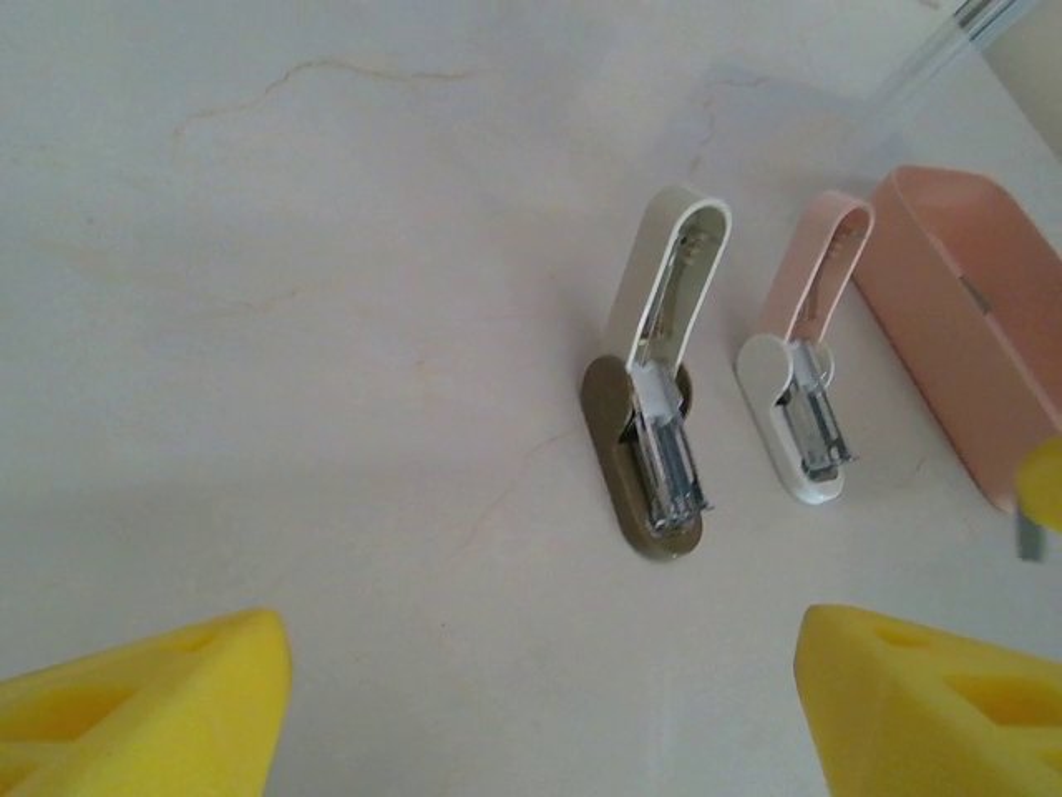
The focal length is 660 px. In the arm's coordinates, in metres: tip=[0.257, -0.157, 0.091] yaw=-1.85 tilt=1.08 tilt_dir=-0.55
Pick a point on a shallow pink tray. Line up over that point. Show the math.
Shallow pink tray: at (956, 281)
Where the gripper would land: (393, 706)
Error right in the picture ≈ 0.223 m
Error up in the picture ≈ 0.178 m
Picture right, in the arm's axes = (cos(yaw), sin(yaw)) = (cos(-1.85), sin(-1.85)) = (-0.276, -0.961)
Picture up, in the arm's axes = (-sin(yaw), cos(yaw)) = (0.961, -0.276)
Move = error right × picture right + error up × picture up = 0.223 × (-0.276, -0.961) + 0.178 × (0.961, -0.276) = (0.110, -0.263) m
Goal = tip + move = (0.257, -0.157) + (0.110, -0.263) = (0.367, -0.420) m
Distance to move = √(0.110² + (-0.263)²) = 0.285 m
Lined up already (within 0.02 m)? 0.285 ≥ 0.02, so no
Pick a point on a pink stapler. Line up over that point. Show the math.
Pink stapler: at (787, 361)
Where the gripper would land: (393, 706)
Error right in the picture ≈ 0.128 m
Error up in the picture ≈ 0.120 m
Picture right, in the arm's axes = (cos(yaw), sin(yaw)) = (cos(-1.85), sin(-1.85)) = (-0.276, -0.961)
Picture up, in the arm's axes = (-sin(yaw), cos(yaw)) = (0.961, -0.276)
Move = error right × picture right + error up × picture up = 0.128 × (-0.276, -0.961) + 0.120 × (0.961, -0.276) = (0.080, -0.156) m
Goal = tip + move = (0.257, -0.157) + (0.080, -0.156) = (0.337, -0.313) m
Distance to move = √(0.080² + (-0.156)²) = 0.175 m
Lined up already (within 0.02 m)? 0.175 ≥ 0.02, so no
